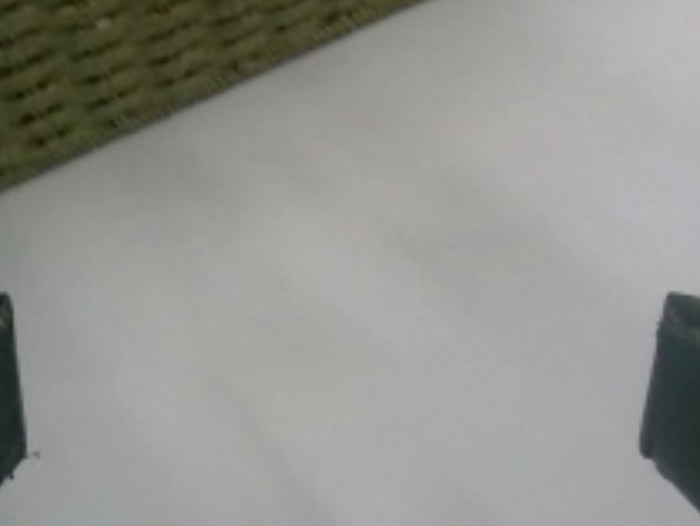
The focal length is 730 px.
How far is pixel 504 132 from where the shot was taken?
0.280 m

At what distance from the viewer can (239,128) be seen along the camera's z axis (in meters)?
0.277

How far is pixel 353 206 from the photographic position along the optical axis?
25.6cm

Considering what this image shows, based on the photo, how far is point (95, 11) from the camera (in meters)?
0.229

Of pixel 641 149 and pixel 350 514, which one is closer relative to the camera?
pixel 350 514

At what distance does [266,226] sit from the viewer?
250 millimetres

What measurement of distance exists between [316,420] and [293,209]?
0.261 ft

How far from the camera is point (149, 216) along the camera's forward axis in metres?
0.251

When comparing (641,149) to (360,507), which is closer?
(360,507)

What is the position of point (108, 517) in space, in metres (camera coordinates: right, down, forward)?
(-0.066, 0.069, 0.190)

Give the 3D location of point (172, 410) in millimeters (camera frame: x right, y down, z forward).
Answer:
(-52, 43, 209)

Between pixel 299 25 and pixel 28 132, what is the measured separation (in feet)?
0.370

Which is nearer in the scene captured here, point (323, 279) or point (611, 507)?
point (611, 507)

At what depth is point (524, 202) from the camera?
0.259 meters

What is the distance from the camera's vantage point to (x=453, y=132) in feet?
0.915

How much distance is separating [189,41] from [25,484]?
0.160 metres

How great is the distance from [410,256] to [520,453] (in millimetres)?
73

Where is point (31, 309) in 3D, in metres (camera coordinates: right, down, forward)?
(-0.104, 0.015, 0.227)

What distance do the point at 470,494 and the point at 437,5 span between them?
214mm

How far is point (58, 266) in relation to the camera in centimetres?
23.7

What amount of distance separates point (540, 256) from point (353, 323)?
0.067m
